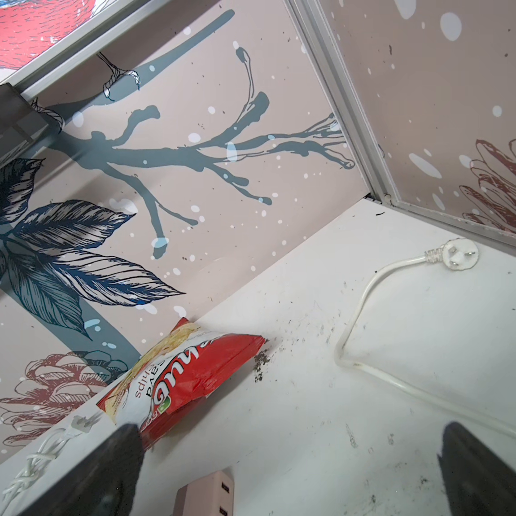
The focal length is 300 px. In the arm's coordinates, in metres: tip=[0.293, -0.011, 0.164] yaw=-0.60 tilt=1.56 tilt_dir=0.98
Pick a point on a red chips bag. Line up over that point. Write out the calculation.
Red chips bag: pixel (192, 361)
Where the gripper would land: below the image
Error right in the image ≈ -0.184 m
Error up in the image ≈ 0.206 m
Image right, in the arm's axes = (cos(yaw), sin(yaw)) = (cos(-0.60), sin(-0.60)) = (0.825, -0.565)
Image up, in the arm's axes = (-sin(yaw), cos(yaw)) = (0.565, 0.825)
Move = error right × image right + error up × image up = -0.184 × (0.825, -0.565) + 0.206 × (0.565, 0.825) = (-0.035, 0.274) m
New position = tip + move = (0.293, -0.011) + (-0.035, 0.274) = (0.258, 0.263) m
Length of the move = √((-0.035)² + 0.274²) = 0.276 m
Lined up before moving (within 0.02 m)? 0.276 ≥ 0.02, so no
